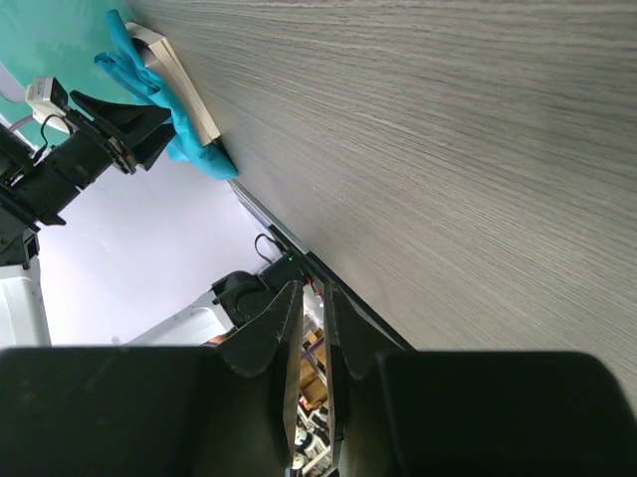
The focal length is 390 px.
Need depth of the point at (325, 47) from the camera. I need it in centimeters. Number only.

18.4

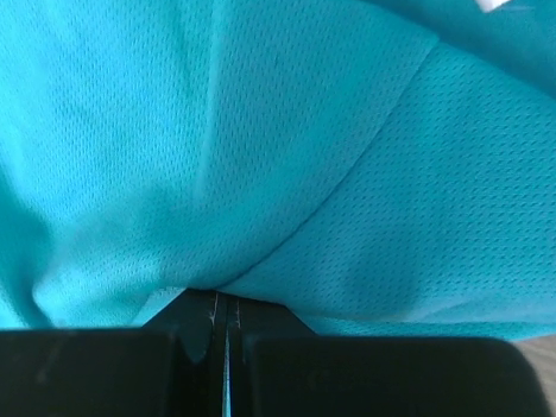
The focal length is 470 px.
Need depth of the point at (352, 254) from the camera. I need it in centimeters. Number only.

10.6

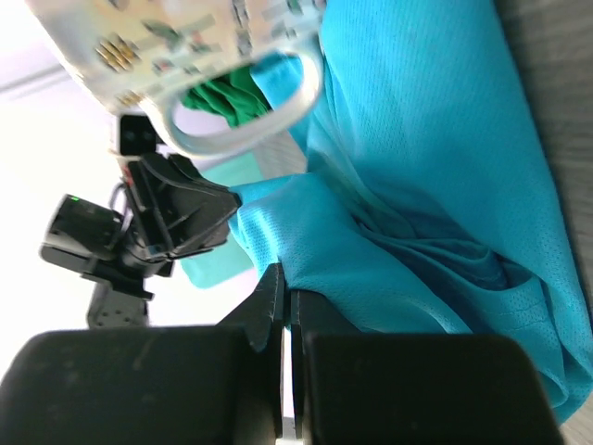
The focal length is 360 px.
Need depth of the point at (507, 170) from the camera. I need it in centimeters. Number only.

11.6

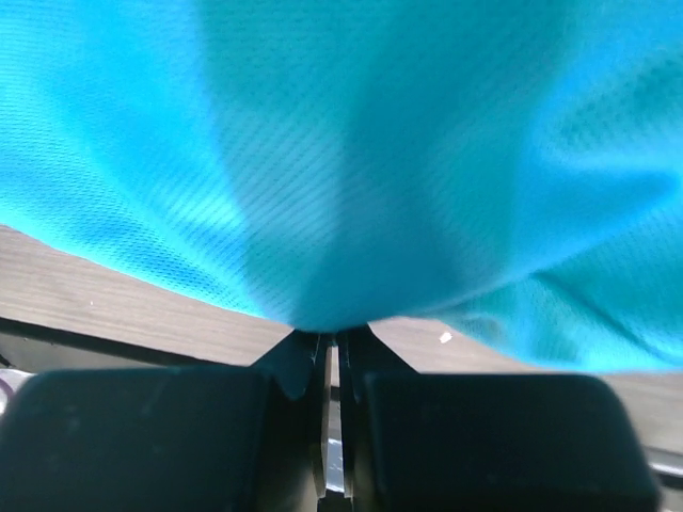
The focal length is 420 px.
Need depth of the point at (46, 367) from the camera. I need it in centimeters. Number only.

38.2

